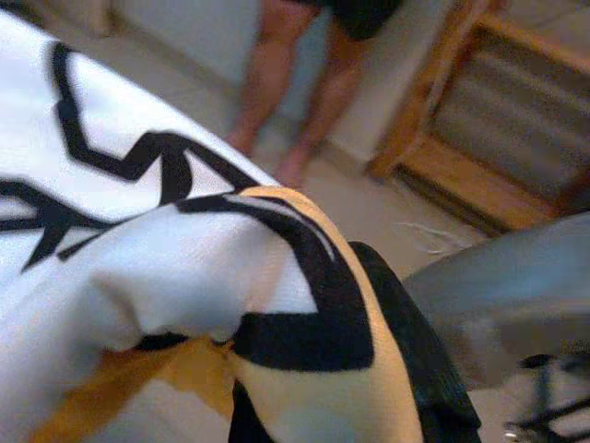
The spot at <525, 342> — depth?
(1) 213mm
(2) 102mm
(2)
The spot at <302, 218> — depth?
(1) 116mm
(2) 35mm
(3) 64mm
(3)
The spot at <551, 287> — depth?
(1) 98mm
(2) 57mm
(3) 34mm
(1)
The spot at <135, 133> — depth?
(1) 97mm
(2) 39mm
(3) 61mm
(1)
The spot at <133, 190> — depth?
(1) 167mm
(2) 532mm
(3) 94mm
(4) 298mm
(3)
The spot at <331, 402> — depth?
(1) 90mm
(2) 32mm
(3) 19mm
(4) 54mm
(4)
